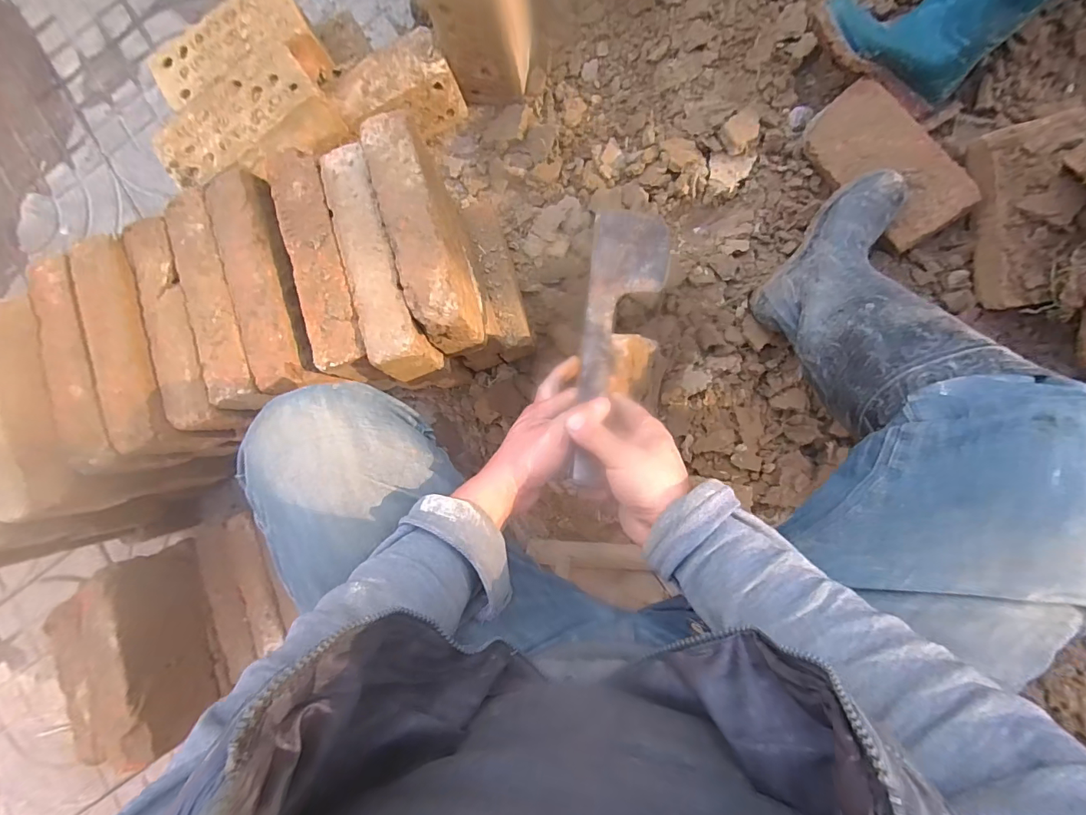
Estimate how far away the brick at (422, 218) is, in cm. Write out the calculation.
Edge pixels: (389, 112), (459, 353)
True size ≈ 26.7 cm
Size in the image = sqrt((459 - 389)^2 + (353 - 112)^2) = 251 px
Focal length ≈ 460 px
Depth = focal length * true size / size in the image = 460 * 26.7 / 251 = 48.9 cm
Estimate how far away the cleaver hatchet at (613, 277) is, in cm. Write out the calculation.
Edge pixels: (626, 209), (595, 486)
True size ≈ 29.0 cm
Size in the image = sqrt((626 - 595)^2 + (486 - 209)^2) = 279 px
Depth = focal length * true size / size in the image = 460 * 29.0 / 279 = 47.8 cm
